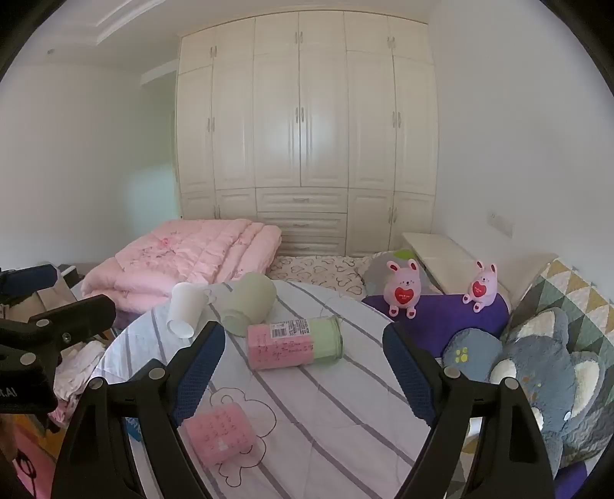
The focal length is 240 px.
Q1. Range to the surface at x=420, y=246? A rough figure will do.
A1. 1.4m

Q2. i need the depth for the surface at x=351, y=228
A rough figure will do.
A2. 2.0m

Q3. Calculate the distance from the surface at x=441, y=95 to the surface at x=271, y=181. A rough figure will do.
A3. 1.7m

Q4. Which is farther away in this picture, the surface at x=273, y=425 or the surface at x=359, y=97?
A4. the surface at x=359, y=97

